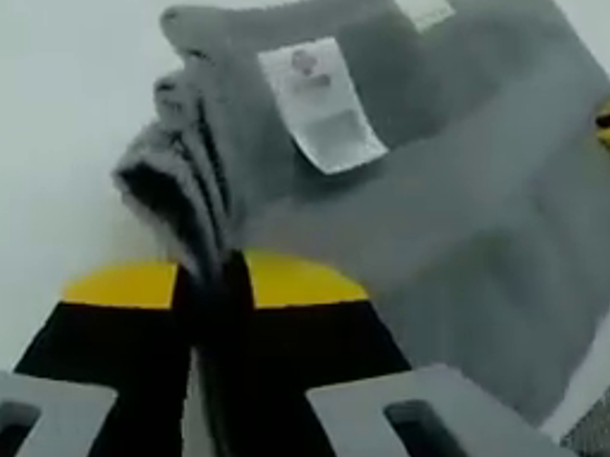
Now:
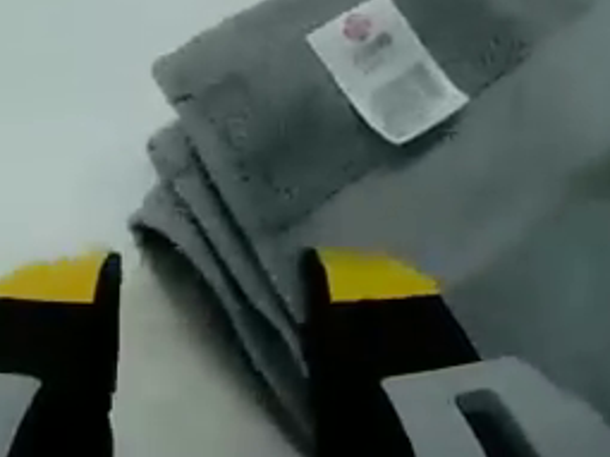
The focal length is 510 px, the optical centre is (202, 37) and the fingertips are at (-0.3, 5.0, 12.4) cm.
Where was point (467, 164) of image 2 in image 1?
[375, 208]
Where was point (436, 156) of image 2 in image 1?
[350, 195]
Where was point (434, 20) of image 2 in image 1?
[369, 75]
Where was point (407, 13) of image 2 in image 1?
[349, 62]
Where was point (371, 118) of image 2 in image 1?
[305, 145]
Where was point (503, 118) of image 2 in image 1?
[412, 176]
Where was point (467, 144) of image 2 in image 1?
[378, 191]
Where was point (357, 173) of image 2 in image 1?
[280, 194]
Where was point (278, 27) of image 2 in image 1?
[241, 38]
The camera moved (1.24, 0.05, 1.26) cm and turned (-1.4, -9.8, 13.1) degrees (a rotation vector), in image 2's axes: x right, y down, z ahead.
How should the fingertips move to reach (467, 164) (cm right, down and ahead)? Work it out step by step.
Match in image 1: (375, 208)
Lens distortion: too large to triangulate
Depth ≈ 12.8 cm
Right of the camera ≈ 7.6 cm
Down from the camera ≈ 3.6 cm
Offset = (right, down, depth) - fingertips = (7.6, 3.6, 12.8) - (-0.3, 5.0, 12.4) = (7.9, -1.4, 0.4) cm
Is that point where the fingertips would close? no
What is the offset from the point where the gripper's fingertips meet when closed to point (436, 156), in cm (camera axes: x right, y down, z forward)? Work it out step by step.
Match in image 1: (350, 195)
Lens distortion: too large to triangulate
Depth ≈ 13.1 cm
Right of the camera ≈ 6.7 cm
Down from the camera ≈ 3.4 cm
Offset = (right, down, depth) - fingertips = (6.7, 3.4, 13.1) - (-0.3, 5.0, 12.4) = (7.0, -1.6, 0.7) cm
Is that point where the fingertips would close? no
